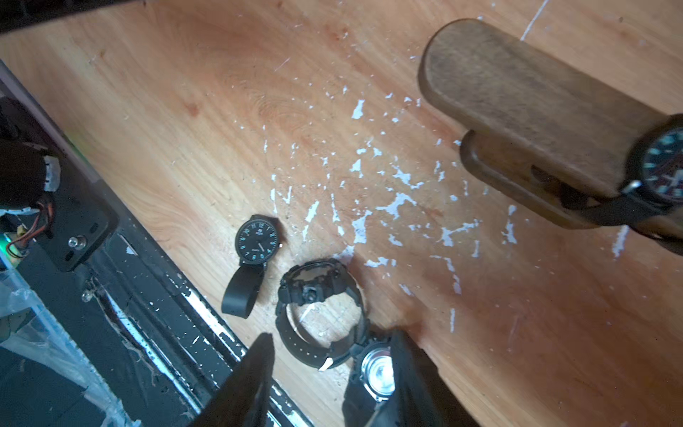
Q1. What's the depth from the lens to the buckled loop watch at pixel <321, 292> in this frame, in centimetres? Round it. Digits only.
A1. 17

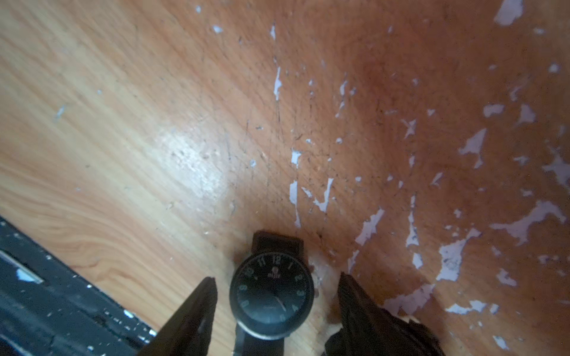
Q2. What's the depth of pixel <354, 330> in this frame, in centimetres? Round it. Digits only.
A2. 9

